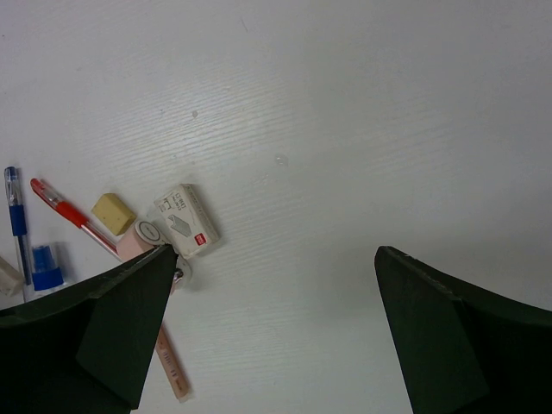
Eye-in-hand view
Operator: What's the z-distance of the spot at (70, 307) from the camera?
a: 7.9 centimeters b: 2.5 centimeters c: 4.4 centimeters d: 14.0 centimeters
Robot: a
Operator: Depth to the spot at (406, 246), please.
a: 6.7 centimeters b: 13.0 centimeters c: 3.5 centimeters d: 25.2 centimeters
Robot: d
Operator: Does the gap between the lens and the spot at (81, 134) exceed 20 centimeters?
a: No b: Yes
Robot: b
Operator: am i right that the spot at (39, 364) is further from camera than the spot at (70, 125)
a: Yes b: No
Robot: b
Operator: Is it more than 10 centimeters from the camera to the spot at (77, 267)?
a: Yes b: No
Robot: a
